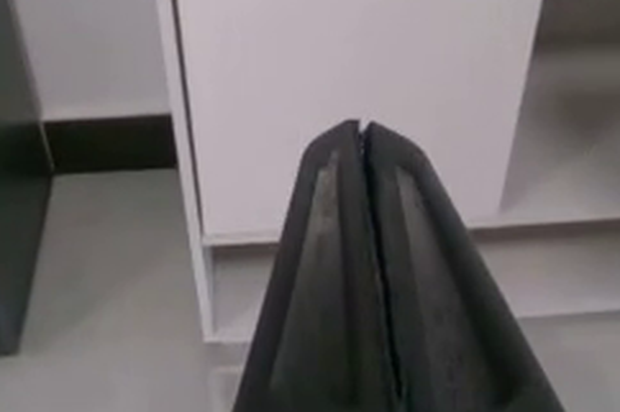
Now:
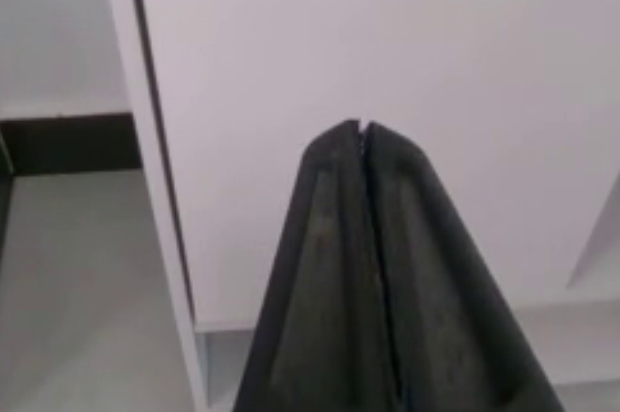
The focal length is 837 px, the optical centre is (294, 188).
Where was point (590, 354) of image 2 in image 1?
[534, 292]
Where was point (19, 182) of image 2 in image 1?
[58, 180]
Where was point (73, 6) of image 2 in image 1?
[109, 24]
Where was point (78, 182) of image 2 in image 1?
[107, 182]
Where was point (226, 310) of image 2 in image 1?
[234, 226]
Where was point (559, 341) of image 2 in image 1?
[508, 282]
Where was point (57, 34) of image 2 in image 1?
[96, 48]
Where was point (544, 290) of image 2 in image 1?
[482, 212]
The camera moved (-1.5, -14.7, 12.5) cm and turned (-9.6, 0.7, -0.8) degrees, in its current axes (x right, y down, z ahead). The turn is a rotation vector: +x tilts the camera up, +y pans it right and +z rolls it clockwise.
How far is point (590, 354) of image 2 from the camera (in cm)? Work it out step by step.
Same point in image 1: (534, 292)
Lens distortion: small
With the camera's turn undone = (534, 292) rotated by (9.6, -0.7, 0.8) degrees = (521, 154)
Parallax in y = 154 - 354 = -200 px
Pixels from centre = 154 - 188 = -34 px
Depth = (focal length * move down - pixels from centre * move ahead) / parallax = (837 * (-14.7) - (-34) * 12.5) / (-200) = (-12303.9 - (-425)) / (-200) = -11878.9 / (-200) = 59.4 cm
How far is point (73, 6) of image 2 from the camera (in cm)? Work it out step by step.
Same point in image 1: (109, 24)
Lens distortion: small
With the camera's turn undone = (109, 24) rotated by (9.6, -0.7, 0.8) degrees = (92, -132)
Parallax in y = -132 - 6 = -138 px
Pixels from centre = -132 - 188 = -320 px
Depth = (focal length * move down - pixels from centre * move ahead) / parallax = (837 * (-14.7) - (-320) * 12.5) / (-138) = (-12303.9 - (-4000)) / (-138) = -8303.9 / (-138) = 60.2 cm
